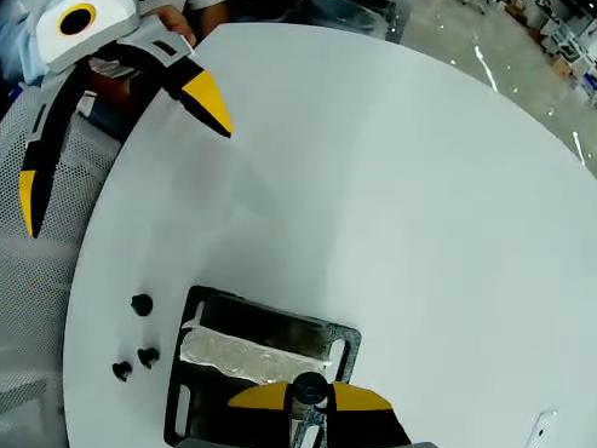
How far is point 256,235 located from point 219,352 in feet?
0.316

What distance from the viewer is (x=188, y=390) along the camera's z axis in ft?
0.515

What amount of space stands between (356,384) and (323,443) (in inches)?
2.22

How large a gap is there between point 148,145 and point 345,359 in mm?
276

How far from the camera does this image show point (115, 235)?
0.659 ft

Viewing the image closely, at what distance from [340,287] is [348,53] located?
0.929 ft

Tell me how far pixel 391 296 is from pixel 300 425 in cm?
12.2

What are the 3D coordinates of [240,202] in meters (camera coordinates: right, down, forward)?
(-0.048, -0.018, 0.208)

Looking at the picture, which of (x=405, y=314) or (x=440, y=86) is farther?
(x=440, y=86)

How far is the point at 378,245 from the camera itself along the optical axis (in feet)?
0.644

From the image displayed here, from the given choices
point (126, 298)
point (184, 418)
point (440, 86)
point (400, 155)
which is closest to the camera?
point (184, 418)

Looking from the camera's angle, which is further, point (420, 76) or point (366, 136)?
point (420, 76)

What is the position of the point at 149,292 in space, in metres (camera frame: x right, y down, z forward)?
(-0.128, 0.054, 0.185)

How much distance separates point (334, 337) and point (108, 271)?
8.36 inches

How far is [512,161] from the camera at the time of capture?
0.228m

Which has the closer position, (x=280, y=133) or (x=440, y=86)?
(x=280, y=133)

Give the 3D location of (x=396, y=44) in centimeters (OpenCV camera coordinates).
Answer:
(13.5, -26.9, 28.5)

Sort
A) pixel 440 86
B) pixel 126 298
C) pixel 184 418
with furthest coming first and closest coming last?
pixel 440 86
pixel 126 298
pixel 184 418

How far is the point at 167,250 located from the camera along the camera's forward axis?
0.196 m

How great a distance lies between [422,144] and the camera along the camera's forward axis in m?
0.227

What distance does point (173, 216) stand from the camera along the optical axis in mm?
205

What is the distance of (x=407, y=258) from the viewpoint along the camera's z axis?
193mm

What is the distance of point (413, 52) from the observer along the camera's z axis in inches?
11.01
